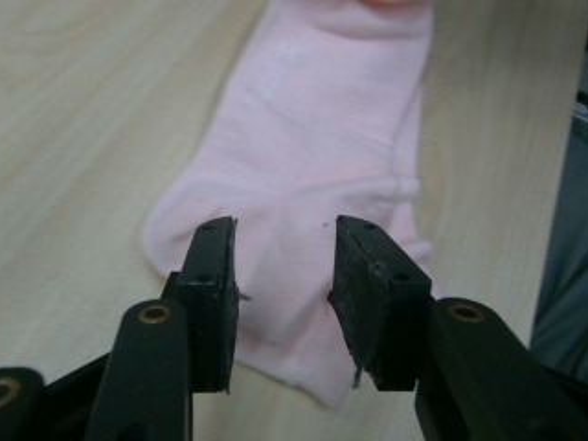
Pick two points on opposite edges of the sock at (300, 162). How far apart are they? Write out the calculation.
Real span ≈ 10.6 cm
Opposite edges: (217, 115), (417, 228)
Span in pixels = √((417 - 217)² + (228 - 115)²) = 230 px
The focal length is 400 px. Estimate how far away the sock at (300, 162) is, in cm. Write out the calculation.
Distance = focal length × real span / span in pixels = 400 × 10.6 / 230 = 18.4 cm
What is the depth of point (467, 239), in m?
0.178
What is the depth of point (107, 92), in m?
0.188
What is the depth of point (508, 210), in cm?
18.6
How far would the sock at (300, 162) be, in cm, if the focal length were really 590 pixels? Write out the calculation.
Distance = focal length × real span / span in pixels = 590 × 10.6 / 230 = 27.2 cm
